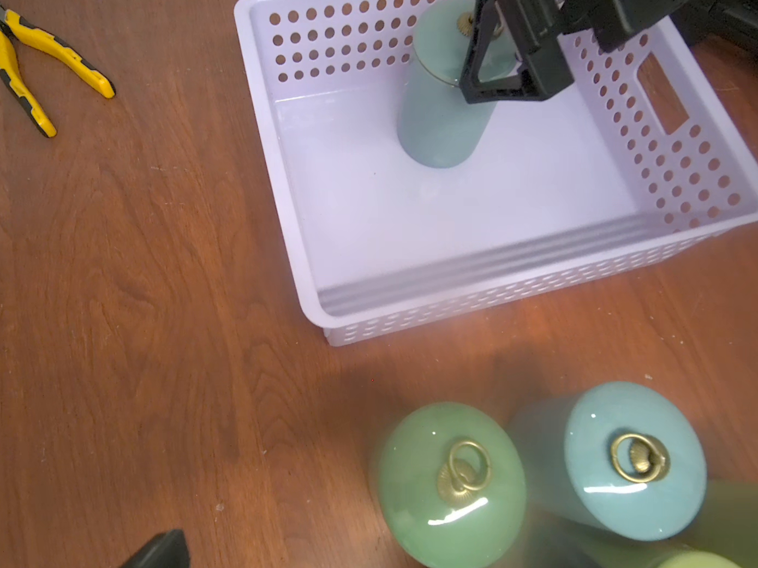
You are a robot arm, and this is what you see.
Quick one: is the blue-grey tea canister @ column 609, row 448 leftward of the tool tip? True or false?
False.
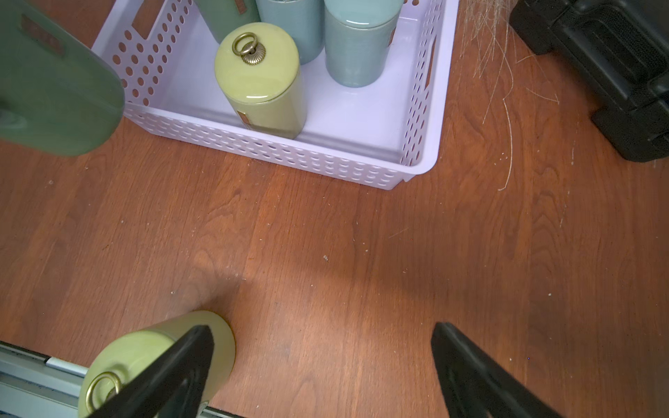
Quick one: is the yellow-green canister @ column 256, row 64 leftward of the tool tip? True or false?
True.
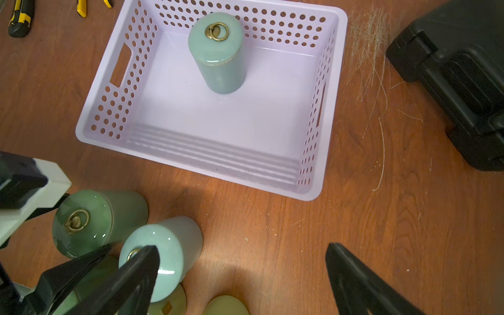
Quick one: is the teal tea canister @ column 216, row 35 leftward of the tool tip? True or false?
True.
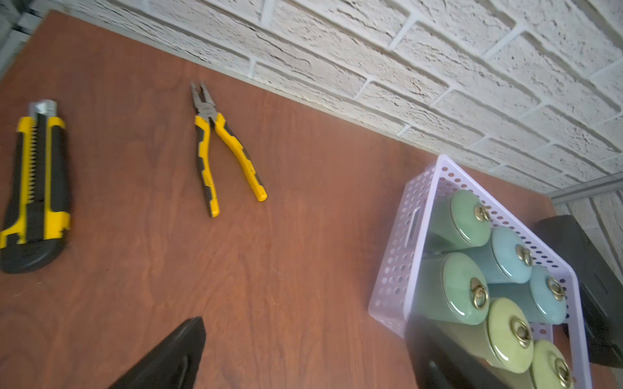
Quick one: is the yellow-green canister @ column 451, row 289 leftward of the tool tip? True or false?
False.
